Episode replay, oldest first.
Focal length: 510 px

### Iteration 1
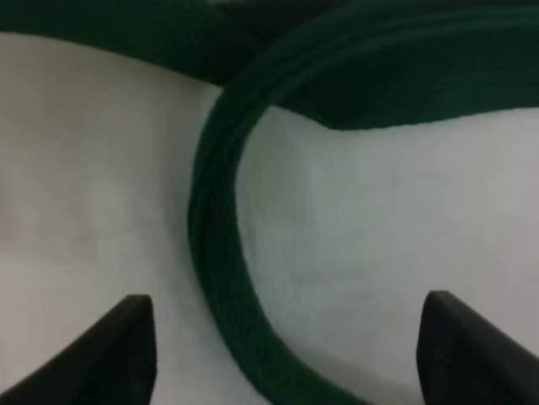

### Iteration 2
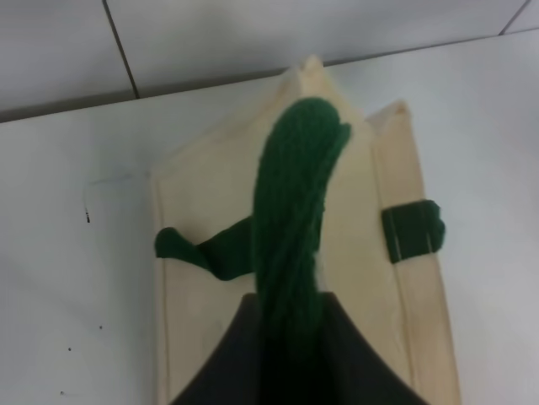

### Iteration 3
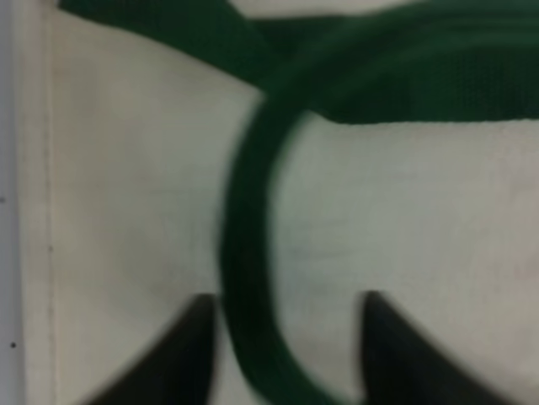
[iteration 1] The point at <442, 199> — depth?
169 mm
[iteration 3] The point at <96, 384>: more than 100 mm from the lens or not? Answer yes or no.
yes
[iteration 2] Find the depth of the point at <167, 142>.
511 mm
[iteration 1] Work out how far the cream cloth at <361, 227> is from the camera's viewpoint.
169 mm
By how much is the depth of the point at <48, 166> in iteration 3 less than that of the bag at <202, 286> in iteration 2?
228 mm
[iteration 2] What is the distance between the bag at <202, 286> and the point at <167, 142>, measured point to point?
153 mm
